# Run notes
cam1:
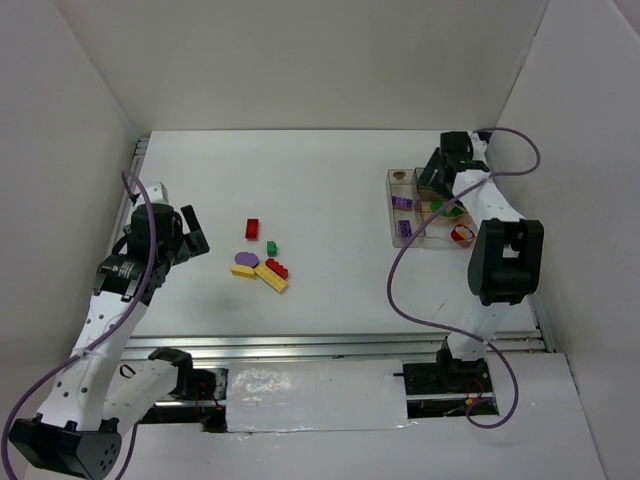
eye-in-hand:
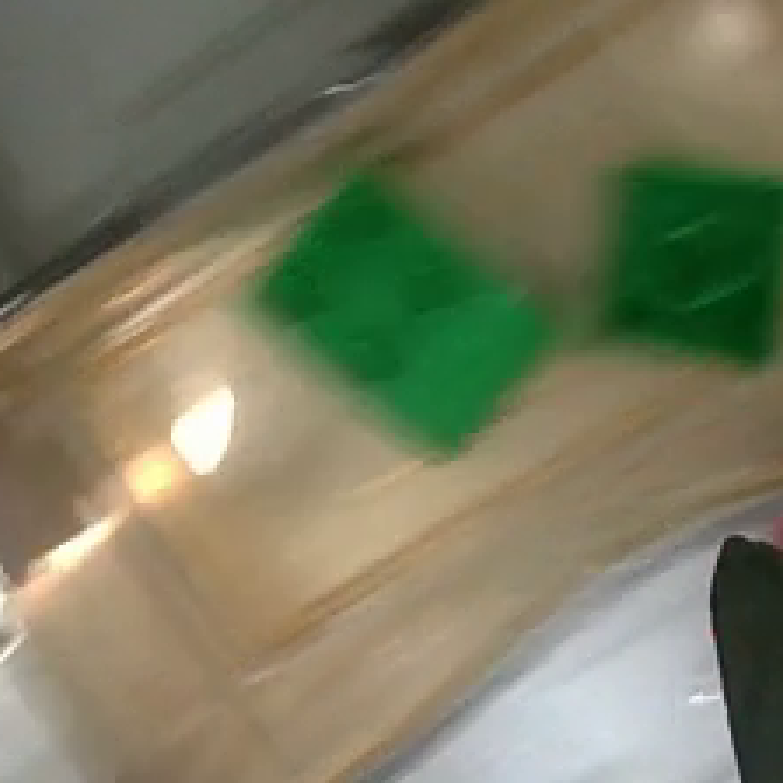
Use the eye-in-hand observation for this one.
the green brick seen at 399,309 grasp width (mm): 29
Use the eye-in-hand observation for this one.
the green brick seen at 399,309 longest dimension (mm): 45
